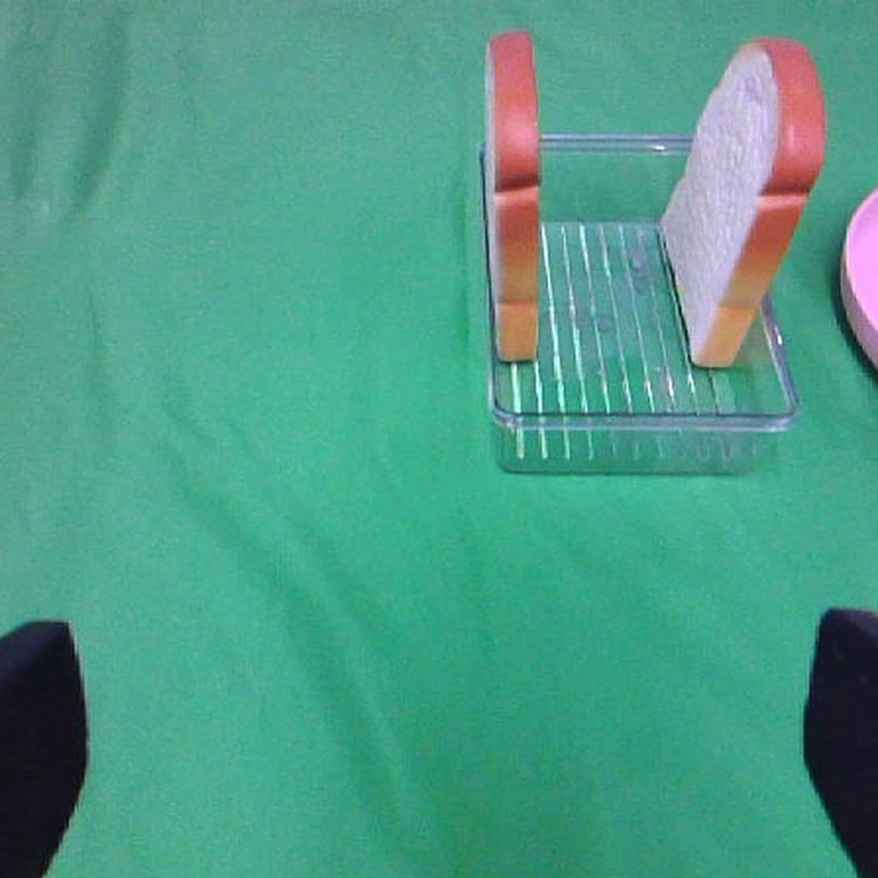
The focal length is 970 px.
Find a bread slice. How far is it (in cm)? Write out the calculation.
Position in the image: (755, 162)
Endpoints: (686, 323), (800, 45)
Span in the image = √((800 - 686)² + (323 - 45)²) = 300 px
Physical span ≈ 13.9 cm
Depth = focal length · physical span / span in the image = 970 · 13.9 / 300 = 44.9 cm
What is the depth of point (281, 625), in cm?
40.1
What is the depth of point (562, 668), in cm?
39.5
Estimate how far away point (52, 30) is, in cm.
64.8
